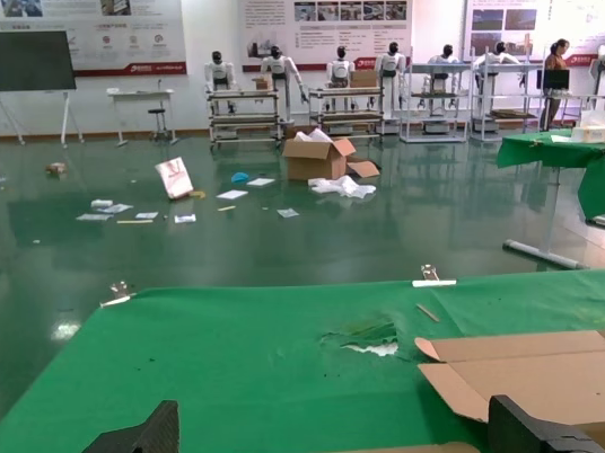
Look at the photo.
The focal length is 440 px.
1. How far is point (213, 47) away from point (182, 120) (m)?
Around 1.266 m
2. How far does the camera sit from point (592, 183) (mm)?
Around 2117 mm
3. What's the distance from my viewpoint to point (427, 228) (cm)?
Around 316.5 cm
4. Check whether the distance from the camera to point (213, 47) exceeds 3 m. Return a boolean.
True
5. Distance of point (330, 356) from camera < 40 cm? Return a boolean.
False
